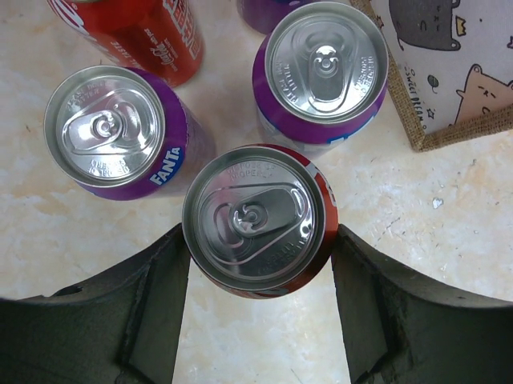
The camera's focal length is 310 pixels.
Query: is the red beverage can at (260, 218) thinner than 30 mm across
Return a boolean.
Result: False
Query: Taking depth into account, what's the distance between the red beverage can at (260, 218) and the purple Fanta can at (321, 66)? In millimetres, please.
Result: 72 mm.
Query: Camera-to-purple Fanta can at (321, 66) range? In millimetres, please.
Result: 136 mm.
